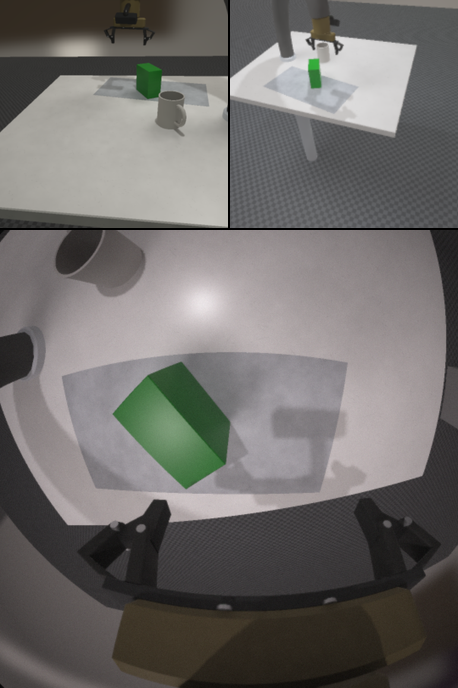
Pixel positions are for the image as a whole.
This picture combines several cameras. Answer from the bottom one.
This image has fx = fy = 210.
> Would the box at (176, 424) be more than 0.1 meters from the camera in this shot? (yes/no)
Yes
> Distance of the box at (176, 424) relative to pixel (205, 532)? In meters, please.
~1.80 meters
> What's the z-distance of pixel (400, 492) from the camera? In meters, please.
~1.51 meters
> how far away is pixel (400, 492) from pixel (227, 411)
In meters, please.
~2.10 meters
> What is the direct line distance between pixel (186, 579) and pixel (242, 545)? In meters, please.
~1.10 meters
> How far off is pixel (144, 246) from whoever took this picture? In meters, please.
~0.14 meters
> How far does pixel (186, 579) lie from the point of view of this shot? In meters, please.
~2.37 meters
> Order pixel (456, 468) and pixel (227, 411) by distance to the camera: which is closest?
Pixel (227, 411)
